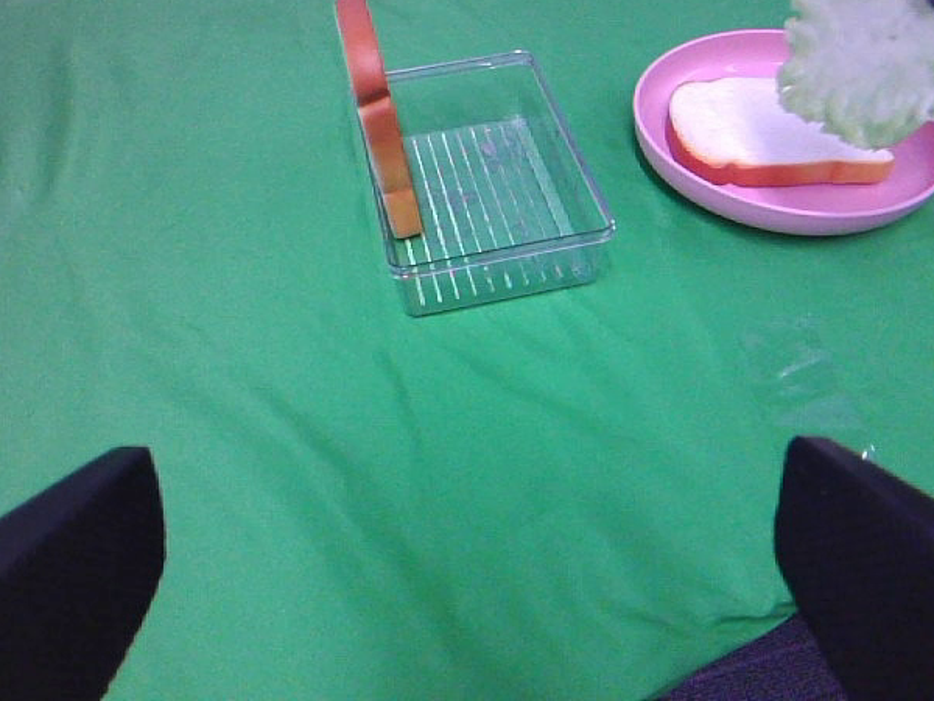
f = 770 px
(1) If the robot was trying to centre the lettuce at <878, 66>, did its aim overshoot to the right?
Solution: No
(2) Left or right: which direction should I push the plate at <808, 209> to close its gap with the photo's centre line?
Solution: Left
(3) Suppose you trimmed away the right half of the picture. Would most of the plate at <808, 209> remain?
Solution: No
